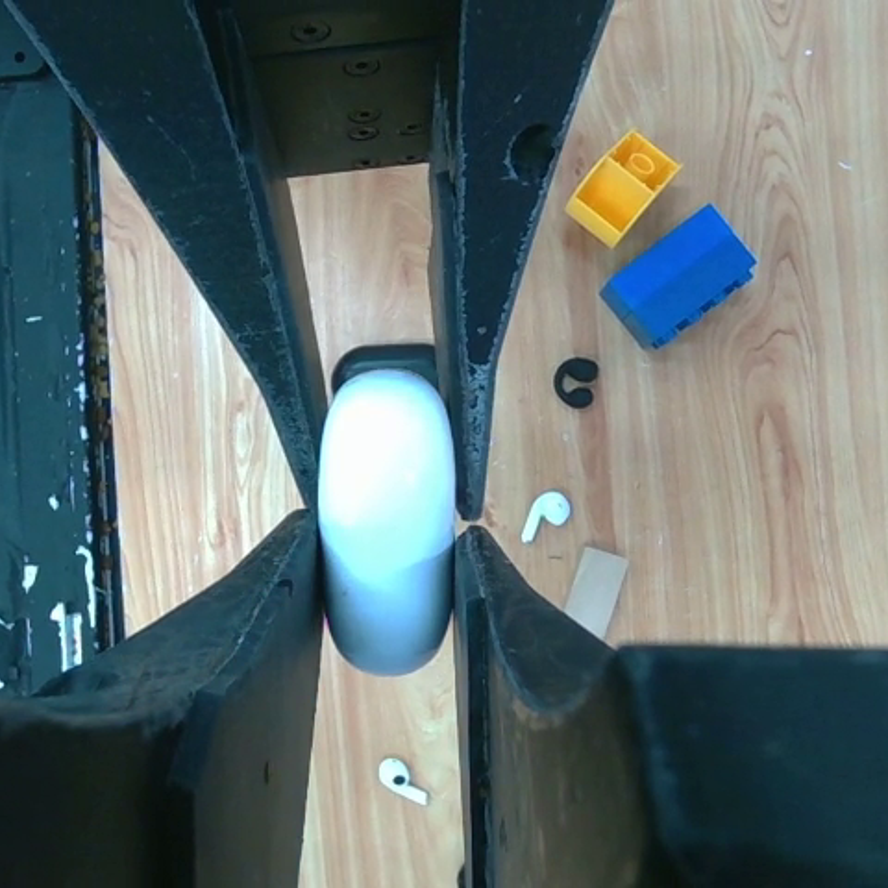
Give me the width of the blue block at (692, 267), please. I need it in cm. Looks like 4.2 cm.
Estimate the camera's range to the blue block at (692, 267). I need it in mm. The camera is 393 mm from the blue block at (692, 267).
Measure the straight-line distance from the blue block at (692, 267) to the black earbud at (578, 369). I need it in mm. Just about 76 mm.
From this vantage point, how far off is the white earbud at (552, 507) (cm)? Somewhere near 41.9 cm.
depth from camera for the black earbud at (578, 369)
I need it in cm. Close to 42.0 cm.
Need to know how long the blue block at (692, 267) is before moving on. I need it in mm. It's about 68 mm long.
